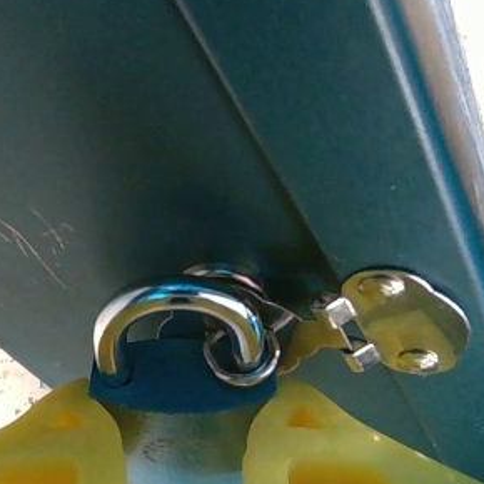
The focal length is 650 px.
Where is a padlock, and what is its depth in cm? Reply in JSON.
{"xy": [182, 399], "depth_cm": 8.0}
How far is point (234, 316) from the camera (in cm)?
7.6
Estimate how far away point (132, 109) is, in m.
0.063
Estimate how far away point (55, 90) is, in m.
0.063
